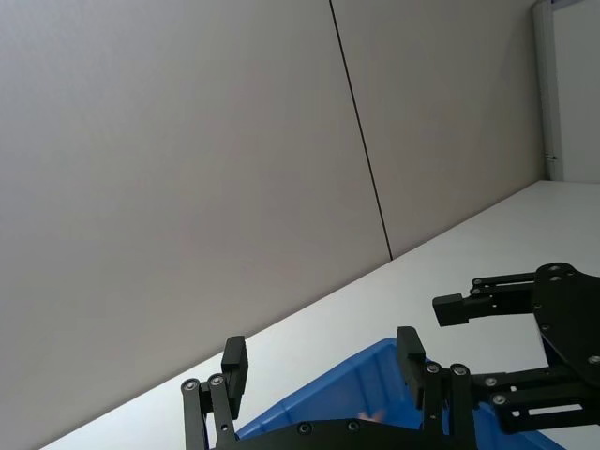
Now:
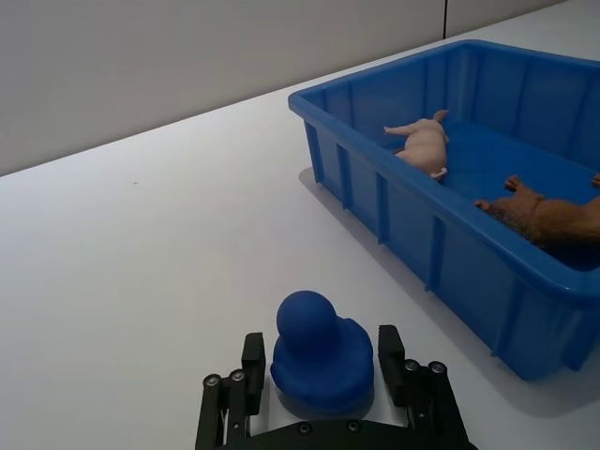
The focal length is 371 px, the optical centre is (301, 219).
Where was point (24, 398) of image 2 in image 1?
out of view
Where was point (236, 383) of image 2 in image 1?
on the gripper
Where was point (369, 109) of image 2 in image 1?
hidden
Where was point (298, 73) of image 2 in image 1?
[263, 321]
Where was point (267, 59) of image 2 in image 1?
[232, 318]
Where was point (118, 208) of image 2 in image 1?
out of view
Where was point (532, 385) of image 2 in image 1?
out of view
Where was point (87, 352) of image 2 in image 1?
out of view
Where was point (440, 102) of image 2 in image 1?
[380, 394]
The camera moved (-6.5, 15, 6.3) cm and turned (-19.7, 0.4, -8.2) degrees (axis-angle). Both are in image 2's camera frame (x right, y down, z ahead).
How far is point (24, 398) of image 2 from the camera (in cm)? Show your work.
Same point in image 1: out of view, so can't triangulate
Depth ~ 19.5 cm
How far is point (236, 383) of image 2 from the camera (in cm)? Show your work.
Same point in image 1: it moves with the camera, so can't triangulate
Depth ~ 15.3 cm
